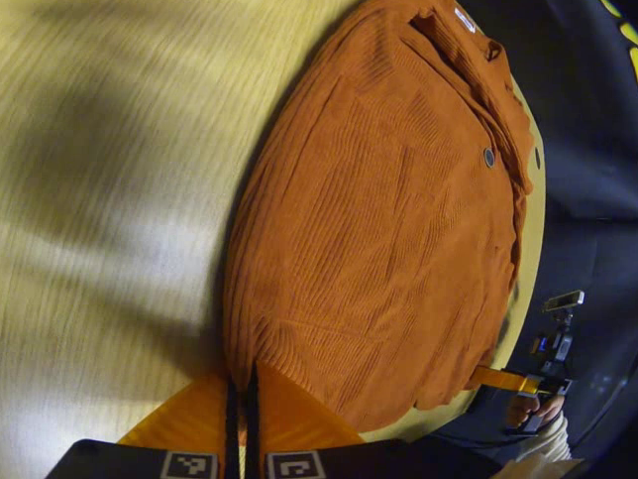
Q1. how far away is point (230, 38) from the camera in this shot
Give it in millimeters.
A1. 114 mm.

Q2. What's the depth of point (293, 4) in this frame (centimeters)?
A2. 13.5 cm.

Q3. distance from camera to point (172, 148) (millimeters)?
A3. 106 mm.

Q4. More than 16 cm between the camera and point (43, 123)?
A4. Nope.

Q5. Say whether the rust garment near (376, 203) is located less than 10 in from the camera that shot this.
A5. Yep.

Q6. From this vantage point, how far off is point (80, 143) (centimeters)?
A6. 8.2 cm.

